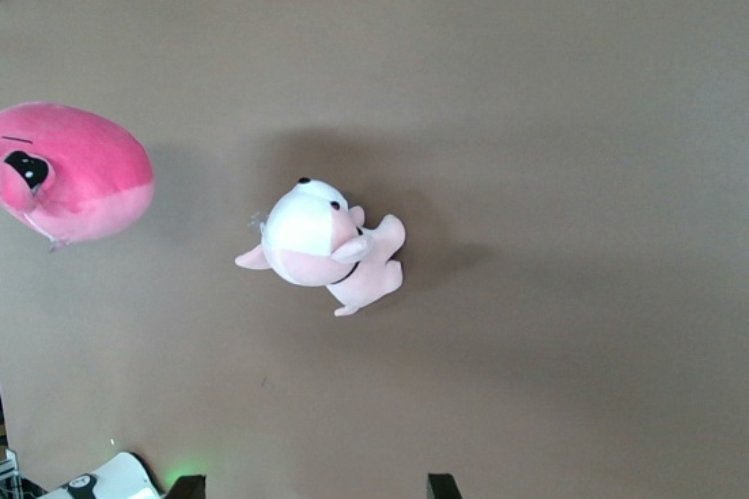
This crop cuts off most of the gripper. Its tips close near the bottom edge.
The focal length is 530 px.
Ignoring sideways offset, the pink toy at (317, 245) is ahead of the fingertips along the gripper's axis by 0.38 metres.
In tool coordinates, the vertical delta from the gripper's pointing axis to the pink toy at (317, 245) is 0.07 metres up.
